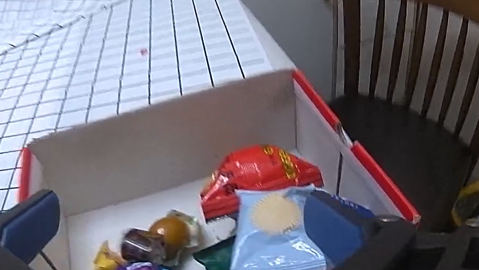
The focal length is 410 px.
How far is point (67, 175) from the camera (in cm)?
39.8
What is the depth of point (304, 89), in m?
0.369
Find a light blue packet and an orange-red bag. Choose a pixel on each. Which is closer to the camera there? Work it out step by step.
Light blue packet: pixel (262, 256), depth ≈ 24.3 cm
Orange-red bag: pixel (262, 168), depth ≈ 33.8 cm
Comparison: 24.3 < 33.8
Closer to the camera: light blue packet
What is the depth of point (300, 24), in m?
1.029
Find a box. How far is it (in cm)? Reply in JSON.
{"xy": [117, 173], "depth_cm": 41.1}
